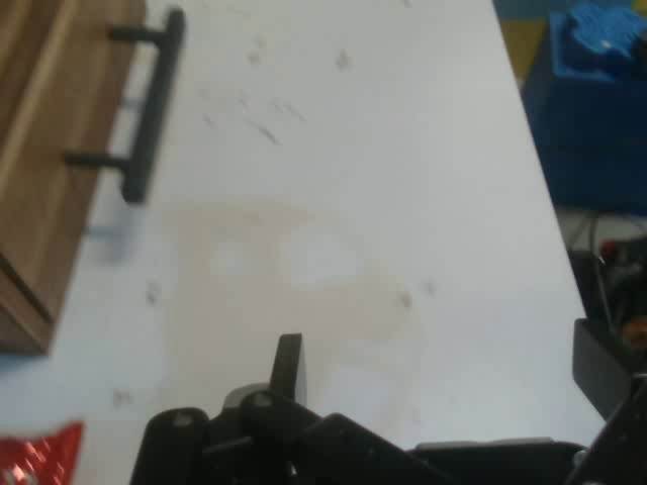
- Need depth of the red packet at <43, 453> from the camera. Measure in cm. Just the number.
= 35.8
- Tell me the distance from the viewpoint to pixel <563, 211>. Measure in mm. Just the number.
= 1177
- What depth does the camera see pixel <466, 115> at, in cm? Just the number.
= 53.3
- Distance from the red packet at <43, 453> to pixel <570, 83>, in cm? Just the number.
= 86.2
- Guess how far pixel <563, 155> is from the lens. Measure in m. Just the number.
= 1.063
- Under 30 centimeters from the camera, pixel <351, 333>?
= No
